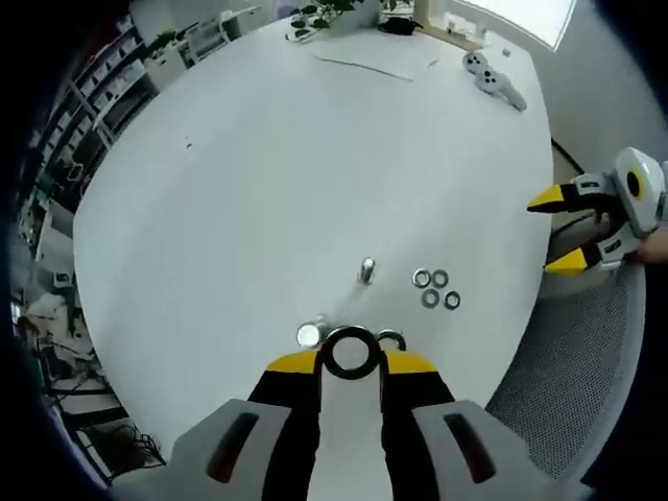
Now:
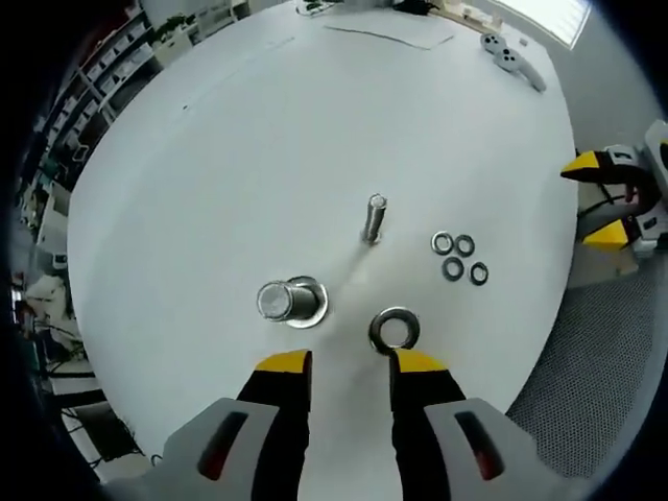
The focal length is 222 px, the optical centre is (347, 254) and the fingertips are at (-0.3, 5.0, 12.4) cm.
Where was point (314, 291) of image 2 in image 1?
[326, 322]
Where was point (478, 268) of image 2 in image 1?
[452, 296]
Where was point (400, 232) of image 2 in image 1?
[388, 272]
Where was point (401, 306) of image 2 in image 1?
[391, 329]
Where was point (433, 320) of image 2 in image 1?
[416, 340]
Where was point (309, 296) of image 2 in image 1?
[323, 327]
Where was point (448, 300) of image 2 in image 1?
[427, 323]
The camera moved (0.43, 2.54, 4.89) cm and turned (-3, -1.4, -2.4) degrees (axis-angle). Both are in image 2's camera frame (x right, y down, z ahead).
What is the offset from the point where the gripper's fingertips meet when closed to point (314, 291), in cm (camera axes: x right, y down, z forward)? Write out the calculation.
Same point in image 1: (326, 322)
Lens distortion: too large to triangulate
Estimated depth ≈ 14.9 cm
Right of the camera = (x - centre x) · depth / focal length = (314 - 347) · 14.9 / 222 = -2.2 cm
Down from the camera = (y - centre y) · depth / focal length = (291 - 254) · 14.9 / 222 = 2.5 cm
Offset = (right, down, depth) - fingertips = (-2.2, 2.5, 14.9) - (-0.3, 5.0, 12.4) = (-1.9, -2.5, 2.5) cm
If I closed now, would that point be between the fingertips? no
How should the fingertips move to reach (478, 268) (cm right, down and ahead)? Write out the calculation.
Same point in image 1: (452, 296)
Lens distortion: too large to triangulate
Estimated depth ≈ 15.9 cm
Right of the camera ≈ 10.8 cm
Down from the camera ≈ 1.2 cm
Offset = (right, down, depth) - fingertips = (10.8, 1.2, 15.9) - (-0.3, 5.0, 12.4) = (11.1, -3.8, 3.5) cm
If I closed now, would that point be between the fingertips? no
